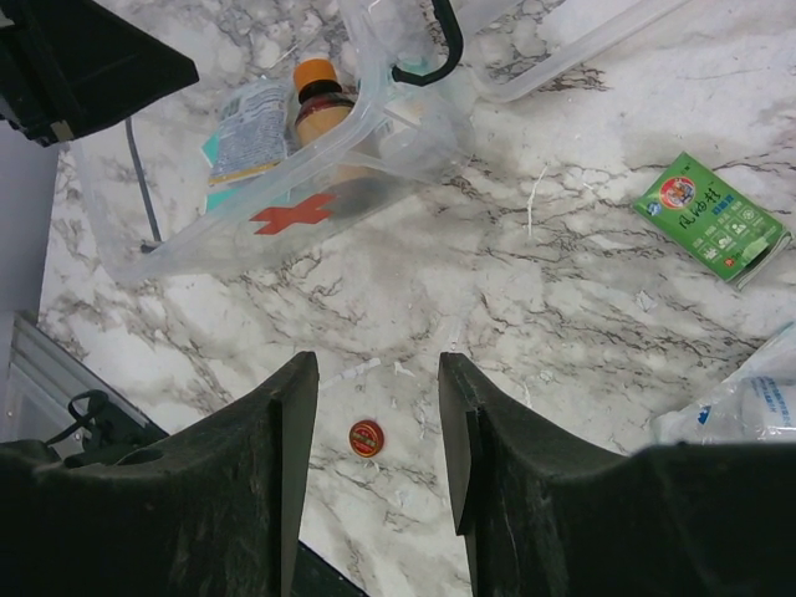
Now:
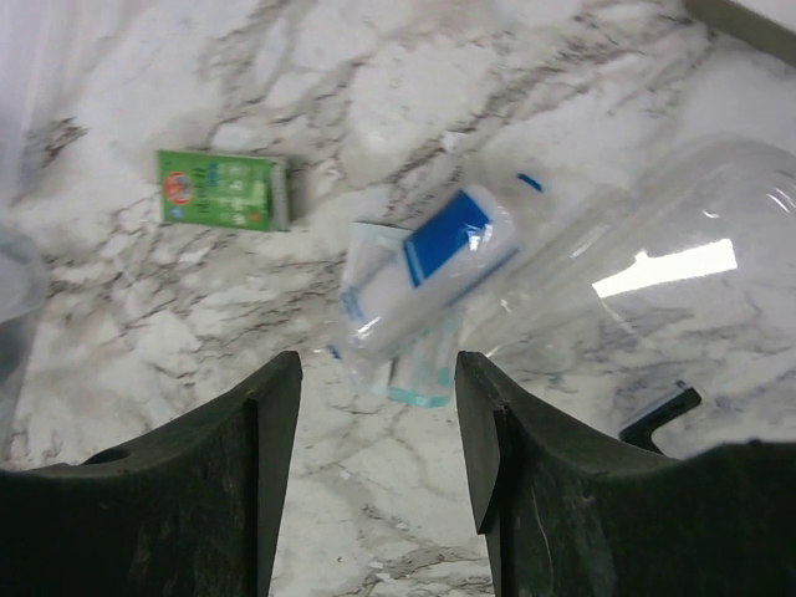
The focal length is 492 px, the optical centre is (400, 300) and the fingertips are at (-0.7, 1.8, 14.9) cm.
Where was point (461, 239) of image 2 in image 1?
out of view
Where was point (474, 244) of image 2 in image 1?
out of view
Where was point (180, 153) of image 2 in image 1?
[703, 168]
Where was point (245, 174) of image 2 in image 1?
[754, 225]
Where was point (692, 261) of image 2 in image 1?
out of view
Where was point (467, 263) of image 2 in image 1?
out of view
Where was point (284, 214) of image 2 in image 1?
[752, 276]
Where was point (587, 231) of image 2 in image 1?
out of view
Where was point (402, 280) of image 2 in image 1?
out of view
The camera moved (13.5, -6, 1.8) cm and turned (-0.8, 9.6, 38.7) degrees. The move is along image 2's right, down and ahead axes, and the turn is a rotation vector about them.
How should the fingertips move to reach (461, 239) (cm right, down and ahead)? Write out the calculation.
In image 1: out of view, so can't triangulate
Depth ≈ 19.3 cm
Right of the camera = (x - centre x) * depth / focal length = (461 - 400) * 19.3 / 492 = 2.4 cm
Down from the camera = (y - centre y) * depth / focal length = (239 - 300) * 19.3 / 492 = -2.4 cm
Offset = (right, down, depth) - fingertips = (2.4, -2.4, 19.3) - (-0.7, 1.8, 14.9) = (3.1, -4.2, 4.4) cm
Between the fingers? no
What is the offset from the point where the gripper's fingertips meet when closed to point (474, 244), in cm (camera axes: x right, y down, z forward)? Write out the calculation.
In image 1: out of view, so can't triangulate
Depth ≈ 19.2 cm
Right of the camera = (x - centre x) * depth / focal length = (474 - 400) * 19.2 / 492 = 2.9 cm
Down from the camera = (y - centre y) * depth / focal length = (244 - 300) * 19.2 / 492 = -2.2 cm
Offset = (right, down, depth) - fingertips = (2.9, -2.2, 19.2) - (-0.7, 1.8, 14.9) = (3.6, -4.0, 4.3) cm
Between the fingers? no
